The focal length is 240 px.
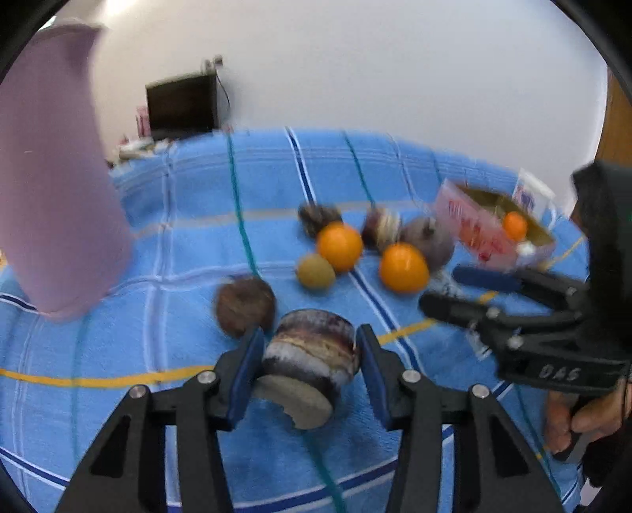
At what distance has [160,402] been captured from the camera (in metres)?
0.06

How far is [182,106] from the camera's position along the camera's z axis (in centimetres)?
125.8

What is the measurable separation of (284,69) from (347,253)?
147.8cm

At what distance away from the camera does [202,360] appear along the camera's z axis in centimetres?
12.4

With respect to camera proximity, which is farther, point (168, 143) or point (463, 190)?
point (168, 143)

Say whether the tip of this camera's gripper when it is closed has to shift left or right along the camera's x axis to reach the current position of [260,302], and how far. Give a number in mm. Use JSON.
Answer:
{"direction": "left", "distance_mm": 29}

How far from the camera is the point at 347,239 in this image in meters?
0.19

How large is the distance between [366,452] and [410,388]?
66mm

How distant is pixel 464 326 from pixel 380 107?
1354 millimetres

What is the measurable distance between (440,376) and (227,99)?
1.81m

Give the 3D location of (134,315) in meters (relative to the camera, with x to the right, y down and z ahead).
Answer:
(-0.125, 0.032, 0.138)

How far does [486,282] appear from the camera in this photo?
15.7cm

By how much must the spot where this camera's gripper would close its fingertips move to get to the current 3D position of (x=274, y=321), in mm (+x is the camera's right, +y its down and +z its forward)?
(-22, -2, 21)

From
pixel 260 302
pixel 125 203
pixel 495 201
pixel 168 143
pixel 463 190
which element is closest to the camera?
pixel 260 302

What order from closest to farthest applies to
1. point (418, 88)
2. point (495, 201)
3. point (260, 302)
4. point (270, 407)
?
point (270, 407)
point (260, 302)
point (495, 201)
point (418, 88)

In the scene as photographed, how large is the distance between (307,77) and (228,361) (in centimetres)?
150.9

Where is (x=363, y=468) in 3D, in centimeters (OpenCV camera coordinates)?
(2.9, 10.4, 9.2)

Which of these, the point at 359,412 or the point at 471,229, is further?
the point at 471,229

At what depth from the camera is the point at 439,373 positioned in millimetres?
136

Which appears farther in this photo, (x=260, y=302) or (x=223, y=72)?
(x=223, y=72)

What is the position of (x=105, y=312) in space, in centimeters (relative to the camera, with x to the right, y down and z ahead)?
(-16.0, 3.3, 13.8)

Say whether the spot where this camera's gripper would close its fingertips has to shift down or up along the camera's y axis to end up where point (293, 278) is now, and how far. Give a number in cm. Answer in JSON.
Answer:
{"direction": "up", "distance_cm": 2.9}

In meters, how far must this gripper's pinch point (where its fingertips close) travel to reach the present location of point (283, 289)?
0.05

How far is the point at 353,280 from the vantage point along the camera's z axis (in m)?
0.19

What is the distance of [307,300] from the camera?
0.17 metres

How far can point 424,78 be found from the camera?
84.6 centimetres
